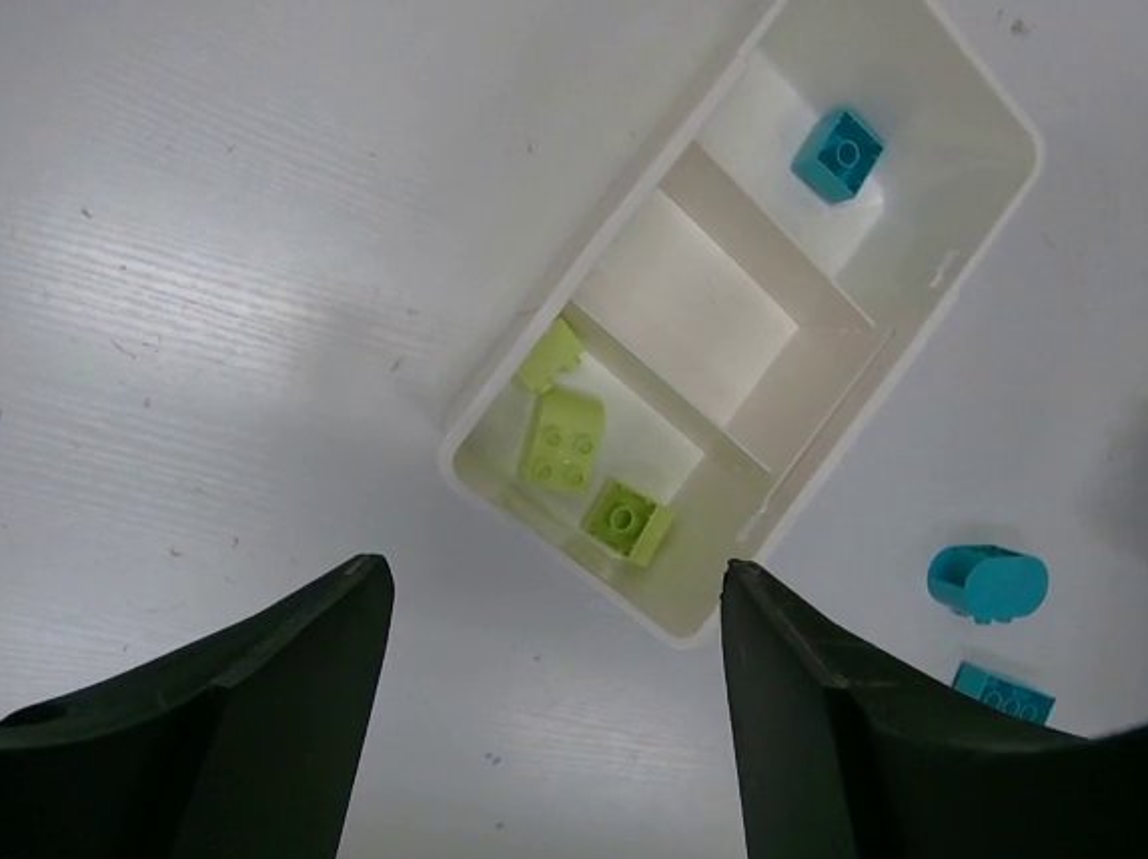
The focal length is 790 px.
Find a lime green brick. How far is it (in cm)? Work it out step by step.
Location: (567, 421)
Endpoints: (552, 487), (575, 393)
Span in the image = sqrt((575 - 552)^2 + (487 - 393)^2) = 97 px
Actual span ≈ 4.6 cm
Distance = focal length * actual span / span in the image = 790 * 4.6 / 97 = 37.5 cm
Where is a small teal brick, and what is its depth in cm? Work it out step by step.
Location: (836, 161)
Endpoints: (813, 131), (864, 182)
Span in the image = sqrt((864 - 813)^2 + (182 - 131)^2) = 72 px
Actual span ≈ 3.7 cm
Distance = focal length * actual span / span in the image = 790 * 3.7 / 72 = 40.6 cm
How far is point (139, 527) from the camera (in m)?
0.349
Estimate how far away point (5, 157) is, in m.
0.312
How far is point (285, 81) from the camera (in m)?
0.336
